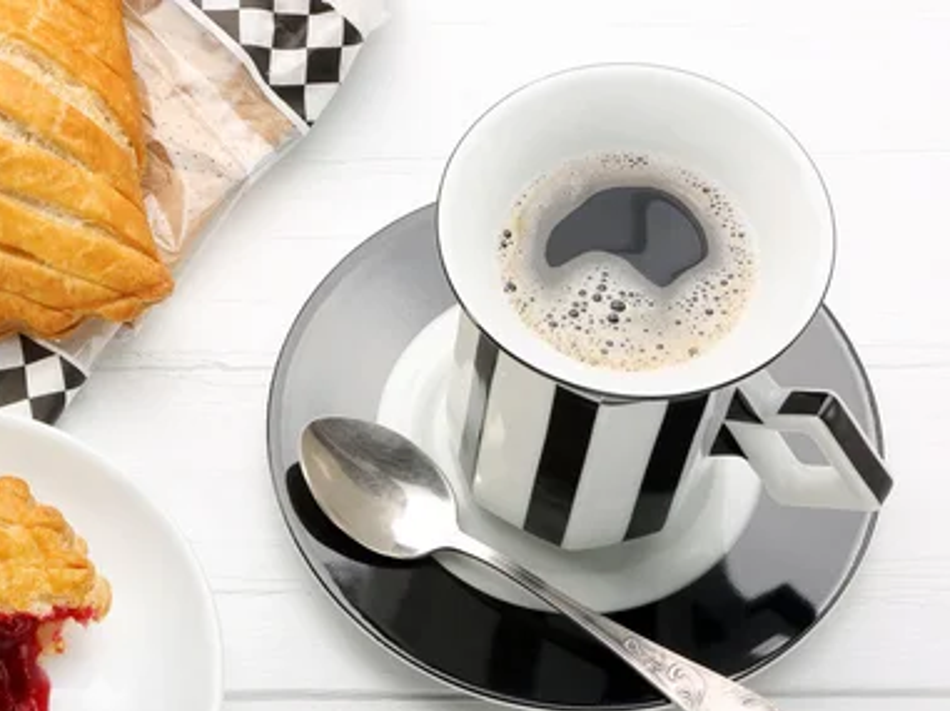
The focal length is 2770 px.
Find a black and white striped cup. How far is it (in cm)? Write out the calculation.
Position in the image: (662, 415)
Opposite edges: (612, 66), (662, 525)
Span in pixels = sqrt((662 - 612)**2 + (525 - 66)**2) = 462 px
Physical span ~ 11.1 cm
Distance = focal length * physical span / span in pixels = 2770 * 11.1 / 462 = 66.6 cm
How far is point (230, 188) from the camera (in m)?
0.783
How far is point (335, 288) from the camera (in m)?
0.752
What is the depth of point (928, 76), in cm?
80.1
